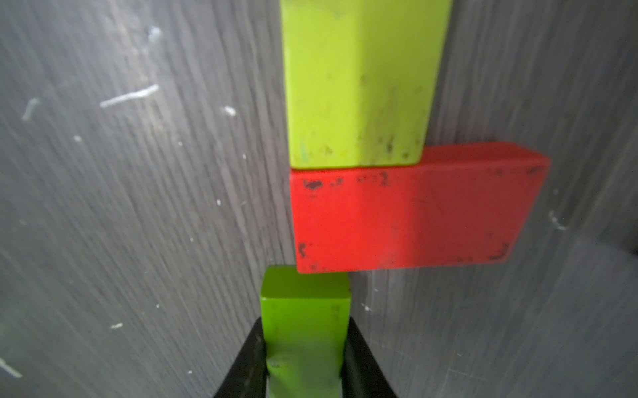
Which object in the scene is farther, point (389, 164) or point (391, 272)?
point (391, 272)

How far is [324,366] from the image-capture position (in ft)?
0.27

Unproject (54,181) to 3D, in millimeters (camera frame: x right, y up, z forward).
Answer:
(-77, 5, 68)

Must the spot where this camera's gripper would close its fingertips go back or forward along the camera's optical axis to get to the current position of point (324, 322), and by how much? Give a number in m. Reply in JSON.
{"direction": "back", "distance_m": 0.021}

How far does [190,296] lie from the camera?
90mm

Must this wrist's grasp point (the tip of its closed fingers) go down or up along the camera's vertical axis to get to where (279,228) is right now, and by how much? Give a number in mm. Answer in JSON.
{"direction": "up", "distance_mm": 42}

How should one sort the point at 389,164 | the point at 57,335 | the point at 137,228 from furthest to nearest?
the point at 57,335 > the point at 137,228 > the point at 389,164

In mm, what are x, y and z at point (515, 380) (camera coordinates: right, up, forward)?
(117, -94, 125)

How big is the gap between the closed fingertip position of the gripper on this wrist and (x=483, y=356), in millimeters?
93

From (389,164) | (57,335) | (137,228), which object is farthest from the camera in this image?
(57,335)

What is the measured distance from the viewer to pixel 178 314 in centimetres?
9.4

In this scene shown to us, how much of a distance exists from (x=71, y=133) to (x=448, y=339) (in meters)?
0.16

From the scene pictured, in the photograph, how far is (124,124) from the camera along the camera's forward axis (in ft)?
0.20

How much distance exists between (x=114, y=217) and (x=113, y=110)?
33mm

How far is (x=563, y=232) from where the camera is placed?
0.08m

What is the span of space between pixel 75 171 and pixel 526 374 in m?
0.22

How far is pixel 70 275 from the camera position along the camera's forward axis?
3.30 inches

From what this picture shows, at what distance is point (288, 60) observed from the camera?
4.5cm

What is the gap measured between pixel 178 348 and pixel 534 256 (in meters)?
0.15

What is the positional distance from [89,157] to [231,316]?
0.238 ft

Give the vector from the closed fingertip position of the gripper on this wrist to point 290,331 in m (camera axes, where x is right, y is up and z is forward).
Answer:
(-0.006, 0.009, -0.019)

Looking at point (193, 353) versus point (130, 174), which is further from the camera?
point (193, 353)

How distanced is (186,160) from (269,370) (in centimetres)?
7.4

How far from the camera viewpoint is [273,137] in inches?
2.47

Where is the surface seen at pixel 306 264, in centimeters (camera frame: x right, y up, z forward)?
(0.0, -1.7, 6.3)

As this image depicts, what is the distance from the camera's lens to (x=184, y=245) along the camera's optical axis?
79 mm

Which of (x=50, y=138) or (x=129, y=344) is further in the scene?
(x=129, y=344)
